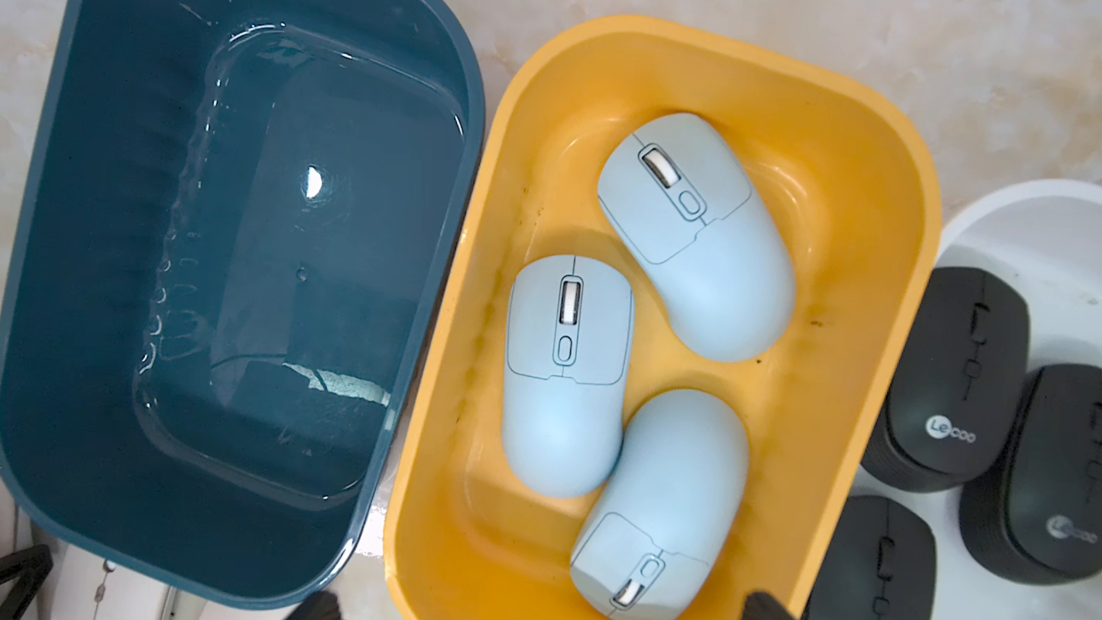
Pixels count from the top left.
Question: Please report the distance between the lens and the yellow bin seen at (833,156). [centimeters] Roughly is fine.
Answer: ~21 centimeters

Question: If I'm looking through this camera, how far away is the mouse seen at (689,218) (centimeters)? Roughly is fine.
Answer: ~21 centimeters

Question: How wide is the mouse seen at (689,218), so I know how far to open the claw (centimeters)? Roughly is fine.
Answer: ~5 centimeters

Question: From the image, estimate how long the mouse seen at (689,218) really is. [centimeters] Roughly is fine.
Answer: ~11 centimeters

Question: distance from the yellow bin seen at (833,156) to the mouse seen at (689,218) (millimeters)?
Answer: ~64 millimeters

